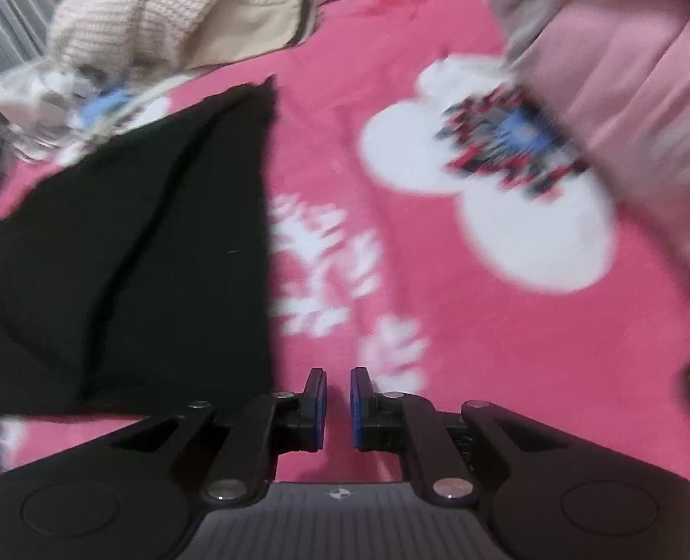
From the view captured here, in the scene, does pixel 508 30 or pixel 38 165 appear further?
pixel 38 165

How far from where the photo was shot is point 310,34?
381 millimetres

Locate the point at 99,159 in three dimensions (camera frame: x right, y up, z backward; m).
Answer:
(-0.263, 0.131, -0.342)

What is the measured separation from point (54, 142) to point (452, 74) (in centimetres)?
56.5

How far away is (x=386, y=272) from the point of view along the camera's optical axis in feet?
0.636

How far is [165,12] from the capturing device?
33.8 centimetres

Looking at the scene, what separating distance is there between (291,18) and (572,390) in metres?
0.461

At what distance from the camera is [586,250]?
0.173m

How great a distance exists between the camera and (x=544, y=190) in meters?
0.199

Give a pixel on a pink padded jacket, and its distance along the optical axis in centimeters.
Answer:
[655, 111], 11.6 centimeters

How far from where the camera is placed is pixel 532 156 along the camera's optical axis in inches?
8.43

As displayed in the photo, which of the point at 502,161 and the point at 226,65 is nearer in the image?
the point at 502,161

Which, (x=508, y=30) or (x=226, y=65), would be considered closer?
(x=508, y=30)

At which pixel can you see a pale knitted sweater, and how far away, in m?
[136,18], 0.341 m

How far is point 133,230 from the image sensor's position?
261 millimetres

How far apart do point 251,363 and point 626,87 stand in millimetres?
225

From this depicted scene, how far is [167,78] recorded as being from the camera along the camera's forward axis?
0.420 m

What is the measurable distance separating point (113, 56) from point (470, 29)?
43.0 cm

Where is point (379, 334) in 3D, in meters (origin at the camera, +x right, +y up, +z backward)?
(0.016, -0.025, -0.178)
